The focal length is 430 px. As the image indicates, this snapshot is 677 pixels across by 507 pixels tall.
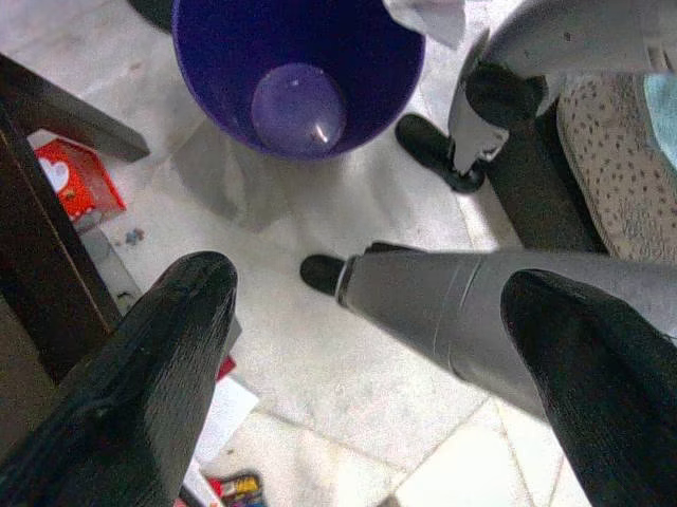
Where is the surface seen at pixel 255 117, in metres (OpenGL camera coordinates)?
(-0.143, 0.229, -0.722)

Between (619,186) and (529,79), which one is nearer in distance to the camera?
(529,79)

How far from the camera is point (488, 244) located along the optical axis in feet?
2.592

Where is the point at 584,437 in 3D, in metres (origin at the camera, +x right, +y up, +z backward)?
(0.042, -0.031, -0.073)

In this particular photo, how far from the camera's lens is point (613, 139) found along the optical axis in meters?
0.507

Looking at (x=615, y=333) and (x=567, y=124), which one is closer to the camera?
(x=615, y=333)

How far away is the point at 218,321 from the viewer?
91 millimetres

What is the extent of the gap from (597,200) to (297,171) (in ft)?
1.510

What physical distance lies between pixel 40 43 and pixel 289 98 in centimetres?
40.6

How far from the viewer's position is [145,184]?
717mm

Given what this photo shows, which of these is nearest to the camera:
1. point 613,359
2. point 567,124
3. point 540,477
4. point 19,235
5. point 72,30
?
point 613,359

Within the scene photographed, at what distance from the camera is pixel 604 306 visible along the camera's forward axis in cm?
7.7

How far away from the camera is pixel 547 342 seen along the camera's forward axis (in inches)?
3.40

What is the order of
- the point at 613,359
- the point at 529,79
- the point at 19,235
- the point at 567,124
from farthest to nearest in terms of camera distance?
1. the point at 567,124
2. the point at 529,79
3. the point at 19,235
4. the point at 613,359

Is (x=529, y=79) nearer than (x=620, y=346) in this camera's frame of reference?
No

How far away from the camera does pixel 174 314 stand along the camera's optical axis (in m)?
0.071

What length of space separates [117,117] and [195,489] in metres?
0.628

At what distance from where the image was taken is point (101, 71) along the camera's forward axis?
704 mm

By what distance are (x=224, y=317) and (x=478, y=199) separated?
2.455 feet

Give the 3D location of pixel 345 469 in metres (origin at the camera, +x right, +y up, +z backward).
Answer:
(0.009, -0.390, -0.772)

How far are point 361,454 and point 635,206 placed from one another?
0.589m

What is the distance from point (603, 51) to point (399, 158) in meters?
0.466

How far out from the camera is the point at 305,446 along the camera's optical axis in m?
0.760
